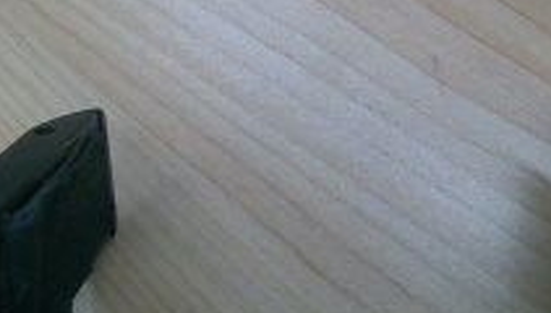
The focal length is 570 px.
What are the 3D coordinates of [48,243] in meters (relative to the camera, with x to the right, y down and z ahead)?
(-0.026, 0.010, 0.066)

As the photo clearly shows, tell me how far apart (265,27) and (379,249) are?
52 mm

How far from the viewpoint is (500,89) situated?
0.367 ft

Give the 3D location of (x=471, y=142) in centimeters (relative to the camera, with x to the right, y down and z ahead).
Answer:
(3.8, -0.3, 10.8)

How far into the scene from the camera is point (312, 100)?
0.112 meters

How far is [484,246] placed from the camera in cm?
10.0

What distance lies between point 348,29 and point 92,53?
5.4cm

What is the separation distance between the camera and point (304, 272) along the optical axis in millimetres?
99

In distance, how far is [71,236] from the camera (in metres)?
0.073

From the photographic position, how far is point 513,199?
0.103 meters

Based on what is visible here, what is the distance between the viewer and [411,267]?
0.099 m

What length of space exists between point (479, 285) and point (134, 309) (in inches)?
2.29

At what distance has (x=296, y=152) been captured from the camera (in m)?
0.108

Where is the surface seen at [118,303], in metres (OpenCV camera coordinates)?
(-0.026, 0.024, 0.098)

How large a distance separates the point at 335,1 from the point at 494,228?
57mm

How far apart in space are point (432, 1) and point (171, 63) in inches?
2.29

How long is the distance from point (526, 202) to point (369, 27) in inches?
1.84

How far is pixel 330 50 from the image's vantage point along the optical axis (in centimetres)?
11.6
